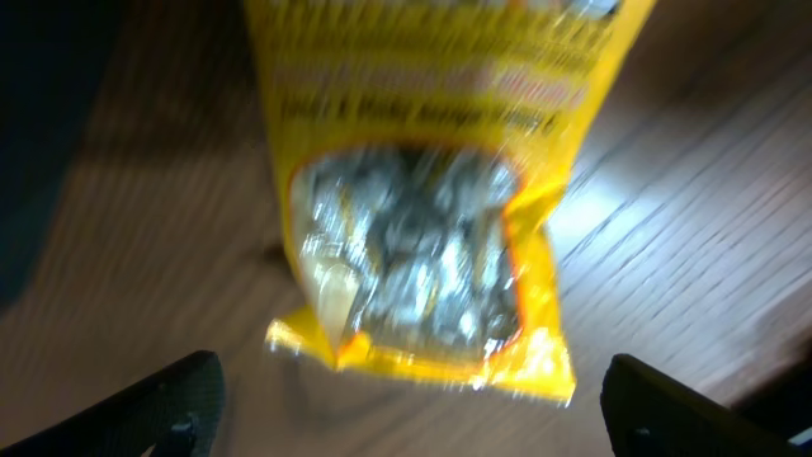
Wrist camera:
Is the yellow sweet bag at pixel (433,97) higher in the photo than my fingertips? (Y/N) Y.
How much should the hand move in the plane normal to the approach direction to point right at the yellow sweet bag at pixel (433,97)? 1 cm right, 6 cm up.
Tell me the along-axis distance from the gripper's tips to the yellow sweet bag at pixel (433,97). About 3 cm.
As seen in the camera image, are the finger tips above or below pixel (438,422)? Above.
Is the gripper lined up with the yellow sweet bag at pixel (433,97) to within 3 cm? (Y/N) N
